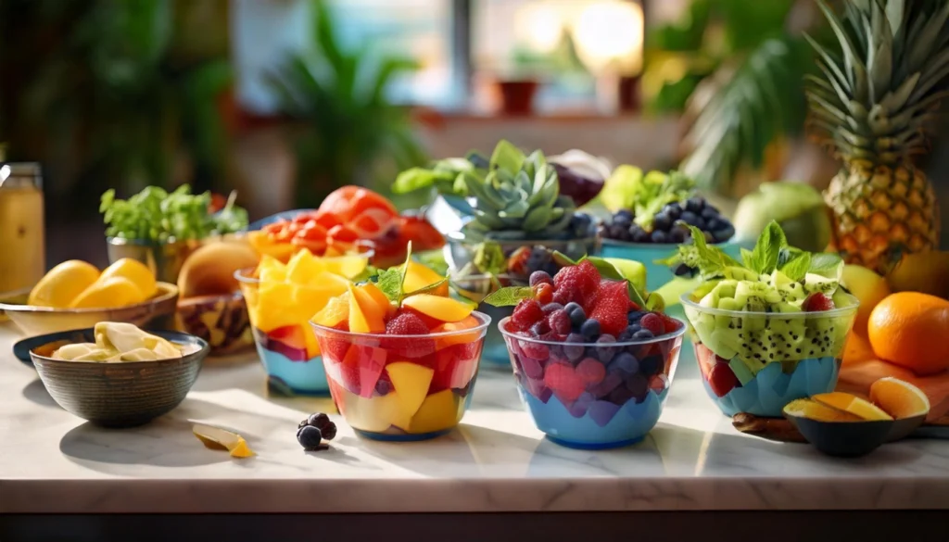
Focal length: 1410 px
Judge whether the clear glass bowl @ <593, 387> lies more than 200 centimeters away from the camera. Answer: no
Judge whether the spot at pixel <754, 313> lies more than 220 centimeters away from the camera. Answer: no
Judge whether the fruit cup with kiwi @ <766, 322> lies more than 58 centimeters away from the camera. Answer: yes
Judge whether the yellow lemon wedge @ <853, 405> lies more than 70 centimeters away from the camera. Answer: yes
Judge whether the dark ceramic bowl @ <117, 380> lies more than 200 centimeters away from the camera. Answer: no
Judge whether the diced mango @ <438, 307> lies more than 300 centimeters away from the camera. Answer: no
